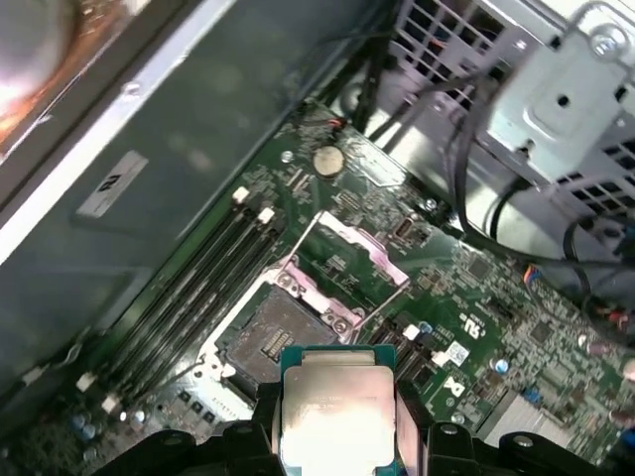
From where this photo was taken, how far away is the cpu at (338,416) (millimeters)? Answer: 149 mm.
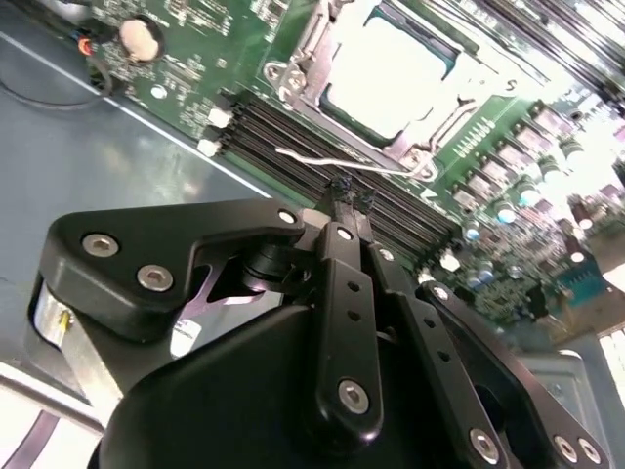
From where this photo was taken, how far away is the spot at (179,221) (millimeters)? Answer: 88 mm.
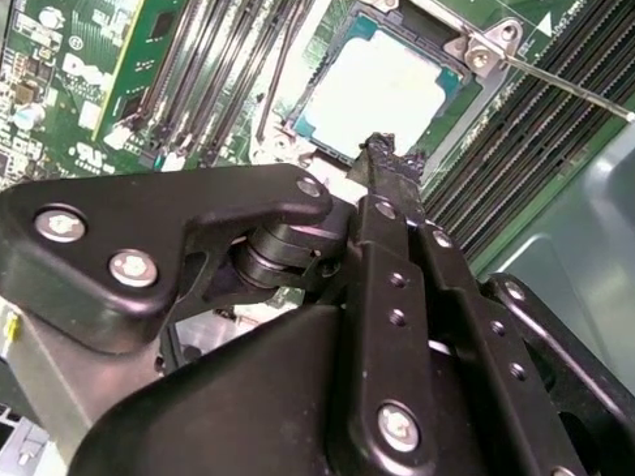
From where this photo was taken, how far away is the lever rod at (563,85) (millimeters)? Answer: 145 mm.
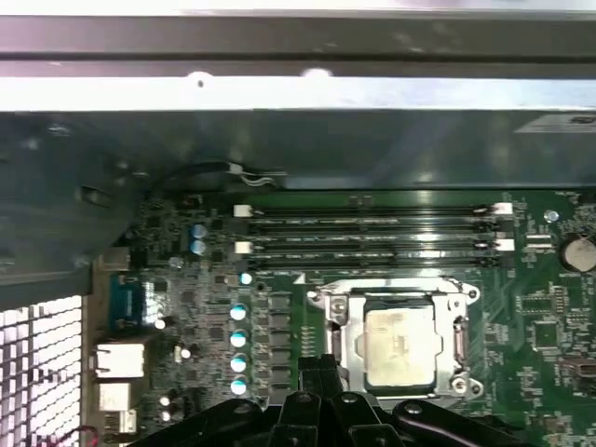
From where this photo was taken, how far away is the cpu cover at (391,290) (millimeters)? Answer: 217 mm.
